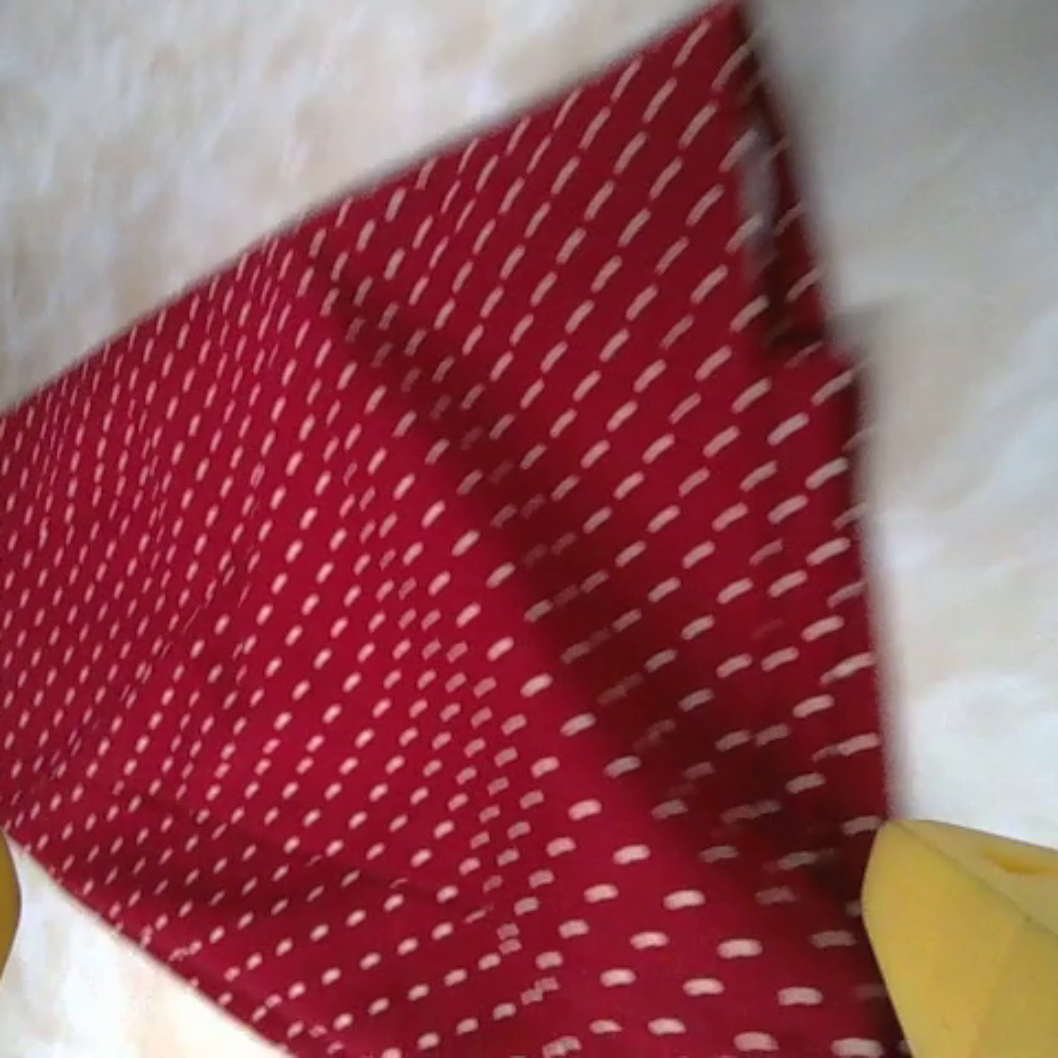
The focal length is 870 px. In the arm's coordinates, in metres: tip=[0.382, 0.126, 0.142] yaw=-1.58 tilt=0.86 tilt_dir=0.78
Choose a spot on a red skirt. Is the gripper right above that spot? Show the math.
Red skirt: at (415, 671)
Going straight down, the gripper lands at: (794, 751)
Offset right in the image ≈ -0.096 m
Offset up in the image ≈ 0.016 m
Image right, in the arm's axes = (cos(yaw), sin(yaw)) = (cos(-1.58), sin(-1.58)) = (-0.009, -1.000)
Image up, in the arm's axes = (-sin(yaw), cos(yaw)) = (1.000, -0.009)
Move = offset right × image right + offset up × image up = -0.096 × (-0.009, -1.000) + 0.016 × (1.000, -0.009) = (0.017, 0.096) m
Goal = tip + move = (0.382, 0.126) + (0.017, 0.096) = (0.399, 0.222) m
Distance to move = √(0.017² + 0.096²) = 0.097 m
Lined up (within 0.02 m)? 0.097 ≥ 0.02, so no
